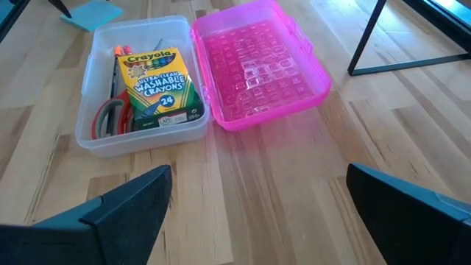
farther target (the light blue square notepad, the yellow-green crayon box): light blue square notepad
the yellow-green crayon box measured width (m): 0.068
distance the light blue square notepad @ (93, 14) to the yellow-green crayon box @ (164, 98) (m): 0.312
